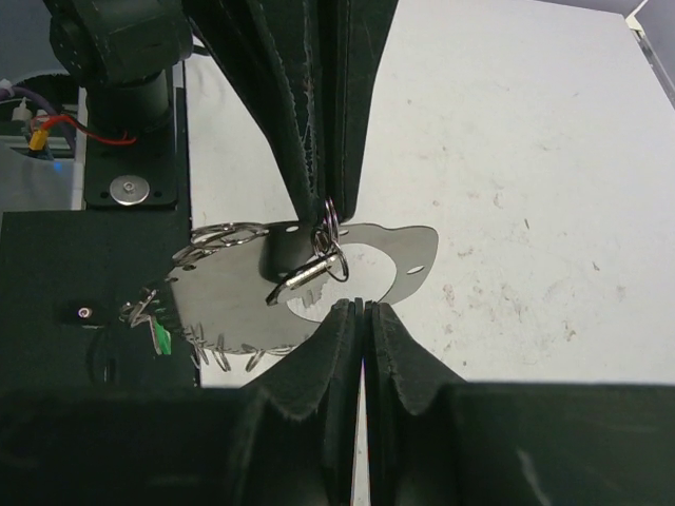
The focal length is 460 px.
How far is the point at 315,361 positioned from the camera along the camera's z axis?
0.304 ft

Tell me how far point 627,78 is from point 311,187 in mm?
753

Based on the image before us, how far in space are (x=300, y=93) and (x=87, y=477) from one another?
91mm

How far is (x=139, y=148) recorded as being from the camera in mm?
410

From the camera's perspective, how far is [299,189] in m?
0.122

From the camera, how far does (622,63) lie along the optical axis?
26.94 inches

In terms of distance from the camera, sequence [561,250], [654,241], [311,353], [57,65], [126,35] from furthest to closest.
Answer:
[654,241] → [561,250] → [57,65] → [126,35] → [311,353]

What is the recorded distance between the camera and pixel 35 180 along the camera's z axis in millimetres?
383

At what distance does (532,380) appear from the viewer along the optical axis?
16.31 inches

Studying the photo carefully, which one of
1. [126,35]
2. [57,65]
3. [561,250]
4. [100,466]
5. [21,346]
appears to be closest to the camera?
[100,466]

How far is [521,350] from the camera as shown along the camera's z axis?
424 mm

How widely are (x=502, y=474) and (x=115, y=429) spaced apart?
27 mm

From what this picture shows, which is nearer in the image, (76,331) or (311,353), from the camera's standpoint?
(311,353)

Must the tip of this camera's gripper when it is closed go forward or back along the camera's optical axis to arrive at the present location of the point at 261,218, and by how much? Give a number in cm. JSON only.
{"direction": "forward", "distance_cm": 27.1}

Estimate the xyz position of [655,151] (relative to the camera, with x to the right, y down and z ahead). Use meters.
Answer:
(0.449, -0.144, 0.610)

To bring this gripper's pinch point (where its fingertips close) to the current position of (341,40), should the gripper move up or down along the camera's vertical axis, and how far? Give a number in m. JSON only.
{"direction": "up", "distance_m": 0.065}

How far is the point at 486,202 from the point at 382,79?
189mm

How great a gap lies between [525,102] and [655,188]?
0.209 metres

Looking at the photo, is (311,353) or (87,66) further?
(87,66)

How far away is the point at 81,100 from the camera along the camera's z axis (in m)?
0.423

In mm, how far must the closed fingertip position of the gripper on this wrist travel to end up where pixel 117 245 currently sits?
289

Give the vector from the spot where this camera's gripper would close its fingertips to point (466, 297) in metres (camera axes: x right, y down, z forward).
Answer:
(0.117, 0.025, 0.285)

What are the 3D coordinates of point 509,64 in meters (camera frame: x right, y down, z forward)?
(0.236, -0.257, 0.606)

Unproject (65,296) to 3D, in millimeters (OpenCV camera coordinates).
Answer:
(-198, 32, 348)

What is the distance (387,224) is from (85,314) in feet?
0.869

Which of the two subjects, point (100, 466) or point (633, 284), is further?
point (633, 284)

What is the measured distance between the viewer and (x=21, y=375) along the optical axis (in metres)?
0.321
